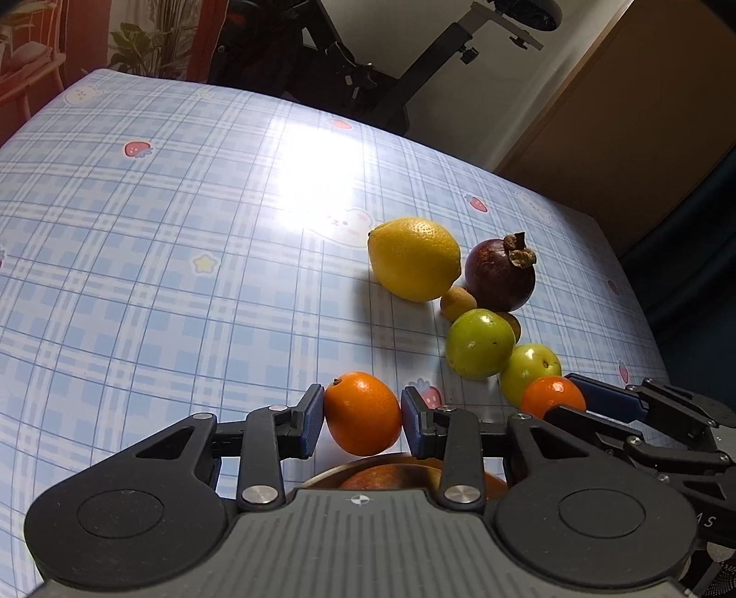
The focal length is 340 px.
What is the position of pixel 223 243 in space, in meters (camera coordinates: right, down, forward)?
(-0.091, -0.046, 0.211)

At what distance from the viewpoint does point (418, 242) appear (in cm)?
20.4

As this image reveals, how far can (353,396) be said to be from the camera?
5.35 inches

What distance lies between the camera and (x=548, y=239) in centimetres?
38.9

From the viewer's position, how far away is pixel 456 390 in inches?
8.69

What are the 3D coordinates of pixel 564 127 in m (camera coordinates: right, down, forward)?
(0.347, -0.317, 0.450)

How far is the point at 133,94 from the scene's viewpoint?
0.850ft

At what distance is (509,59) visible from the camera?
0.824m

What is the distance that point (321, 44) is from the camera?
737mm

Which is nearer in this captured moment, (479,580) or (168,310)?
(479,580)

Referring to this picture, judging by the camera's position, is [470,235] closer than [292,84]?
Yes

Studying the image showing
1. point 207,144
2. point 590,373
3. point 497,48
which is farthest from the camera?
point 497,48

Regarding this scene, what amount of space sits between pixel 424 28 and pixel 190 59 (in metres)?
0.738

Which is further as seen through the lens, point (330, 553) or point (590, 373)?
point (590, 373)

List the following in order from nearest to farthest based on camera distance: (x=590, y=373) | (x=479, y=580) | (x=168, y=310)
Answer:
1. (x=479, y=580)
2. (x=168, y=310)
3. (x=590, y=373)

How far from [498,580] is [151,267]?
8.67 inches

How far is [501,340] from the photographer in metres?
0.205

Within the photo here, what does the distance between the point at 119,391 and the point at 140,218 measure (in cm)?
12.1

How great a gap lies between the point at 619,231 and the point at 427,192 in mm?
488

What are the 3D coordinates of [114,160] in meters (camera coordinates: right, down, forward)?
(-0.204, -0.125, 0.209)

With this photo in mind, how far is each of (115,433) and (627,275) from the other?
80.8 centimetres

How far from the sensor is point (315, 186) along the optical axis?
0.893 ft

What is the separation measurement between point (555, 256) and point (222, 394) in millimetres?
391
